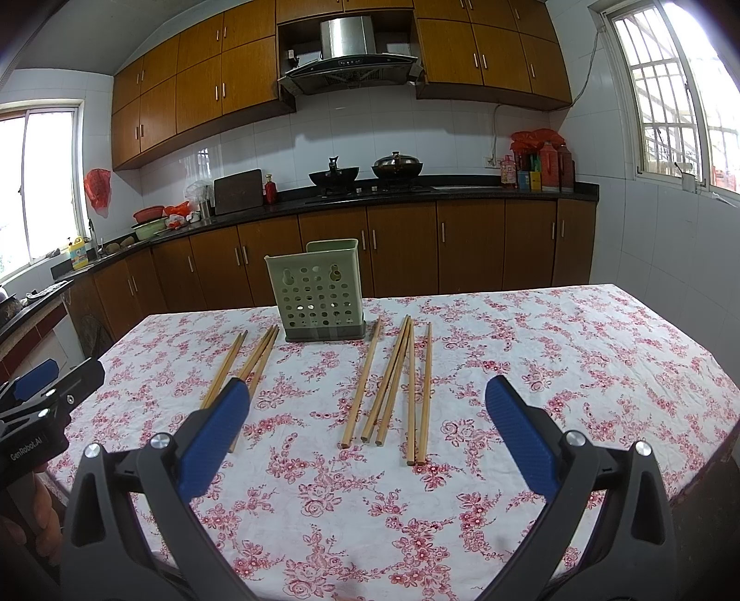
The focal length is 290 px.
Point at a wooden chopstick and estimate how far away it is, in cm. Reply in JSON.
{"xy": [379, 324], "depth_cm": 46.3}
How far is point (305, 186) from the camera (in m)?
1.93
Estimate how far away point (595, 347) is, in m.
0.33
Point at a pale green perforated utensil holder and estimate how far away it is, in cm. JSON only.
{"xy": [317, 282], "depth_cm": 39.9}
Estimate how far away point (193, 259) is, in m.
1.57
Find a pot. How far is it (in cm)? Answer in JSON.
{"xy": [399, 165], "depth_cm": 153.4}
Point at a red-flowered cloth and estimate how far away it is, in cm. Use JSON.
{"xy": [306, 518], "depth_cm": 17.8}
